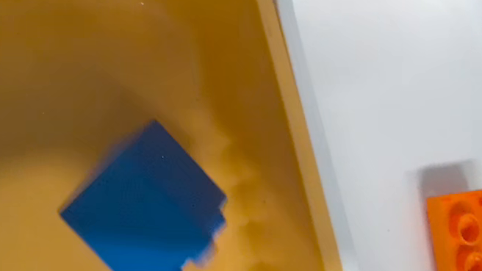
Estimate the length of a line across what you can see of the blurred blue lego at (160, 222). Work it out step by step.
Actual size ≈ 4.2 cm
Opposite edges: (104, 163), (198, 262)
Size in pixels = √((198 − 104)² + (262 − 163)²) = 137 px
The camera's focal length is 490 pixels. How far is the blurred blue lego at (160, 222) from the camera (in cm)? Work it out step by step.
Depth = focal length × actual size ÷ size in pixels = 490 × 4.2 ÷ 137 = 15.0 cm
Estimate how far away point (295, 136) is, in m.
0.15
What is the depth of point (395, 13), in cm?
24.1
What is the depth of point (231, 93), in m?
0.18
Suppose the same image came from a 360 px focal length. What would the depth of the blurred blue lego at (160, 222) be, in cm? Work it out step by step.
Depth = focal length × actual size ÷ size in pixels = 360 × 4.2 ÷ 137 = 11.0 cm
